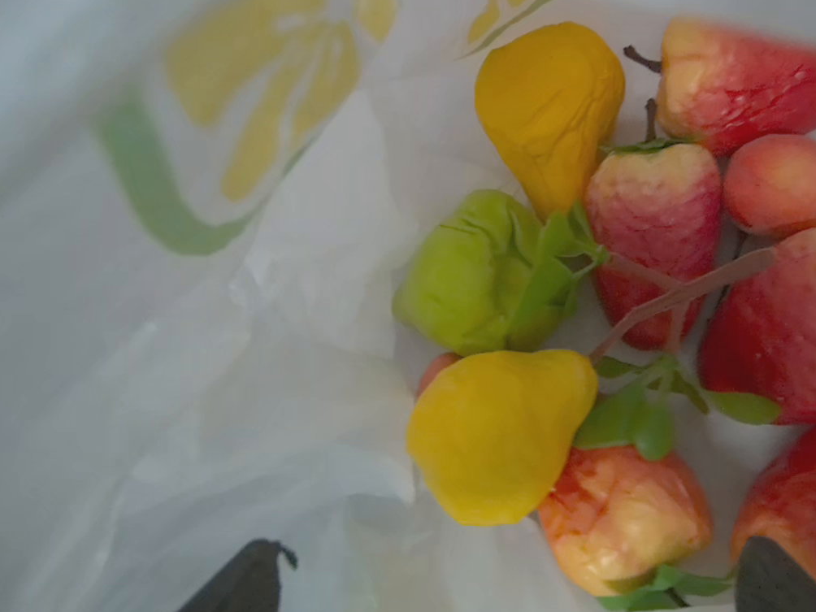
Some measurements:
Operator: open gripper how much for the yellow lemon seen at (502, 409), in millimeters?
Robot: approx. 54 mm
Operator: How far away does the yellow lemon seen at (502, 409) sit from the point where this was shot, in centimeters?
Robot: approx. 18.3 cm
